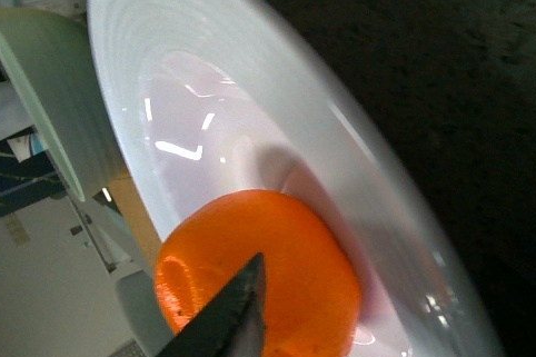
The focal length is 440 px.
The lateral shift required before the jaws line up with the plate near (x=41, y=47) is 17cm left.
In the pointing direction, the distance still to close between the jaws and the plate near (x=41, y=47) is 17cm.
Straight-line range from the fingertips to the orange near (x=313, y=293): 3cm.
